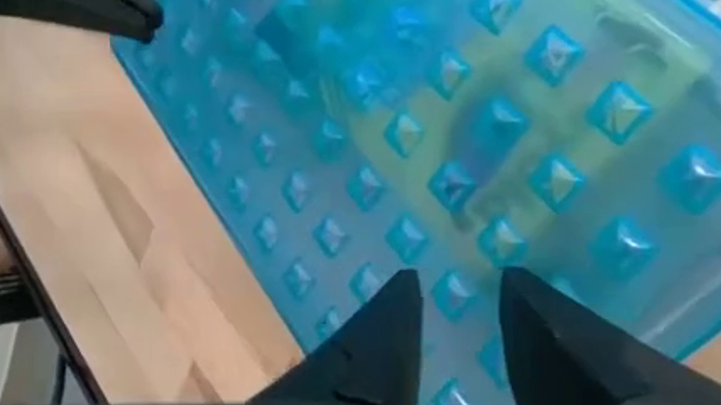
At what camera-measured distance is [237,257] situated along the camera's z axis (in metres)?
0.276

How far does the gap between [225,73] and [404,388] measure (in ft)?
0.417

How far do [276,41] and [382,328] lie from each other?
103 mm

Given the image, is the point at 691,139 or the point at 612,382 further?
the point at 691,139

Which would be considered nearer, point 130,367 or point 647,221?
point 647,221

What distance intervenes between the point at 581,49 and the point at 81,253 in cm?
38.6

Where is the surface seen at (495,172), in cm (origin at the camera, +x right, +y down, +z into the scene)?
(2.7, -0.6, 10.7)

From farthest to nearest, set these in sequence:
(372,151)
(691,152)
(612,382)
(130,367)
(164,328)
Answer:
(130,367) → (164,328) → (372,151) → (691,152) → (612,382)

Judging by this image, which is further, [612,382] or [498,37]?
[498,37]

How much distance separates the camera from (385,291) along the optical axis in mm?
92

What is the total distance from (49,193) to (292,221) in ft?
1.157

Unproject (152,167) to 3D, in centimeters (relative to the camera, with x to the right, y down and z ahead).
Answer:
(-11.9, -2.0, 33.1)

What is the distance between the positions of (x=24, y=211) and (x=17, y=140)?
59 millimetres

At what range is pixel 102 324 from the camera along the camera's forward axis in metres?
0.380

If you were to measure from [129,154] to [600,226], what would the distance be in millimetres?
317

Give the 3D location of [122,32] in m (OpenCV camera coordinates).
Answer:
(-0.070, -0.051, 0.170)

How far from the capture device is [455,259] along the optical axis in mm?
115

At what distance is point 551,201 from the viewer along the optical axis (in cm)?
10.0

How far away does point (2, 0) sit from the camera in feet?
0.528

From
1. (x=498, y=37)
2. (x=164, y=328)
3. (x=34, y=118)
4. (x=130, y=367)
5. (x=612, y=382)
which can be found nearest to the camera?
(x=612, y=382)

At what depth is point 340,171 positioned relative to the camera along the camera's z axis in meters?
0.142

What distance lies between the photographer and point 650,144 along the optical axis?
0.292 ft

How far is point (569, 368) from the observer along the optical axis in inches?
2.75
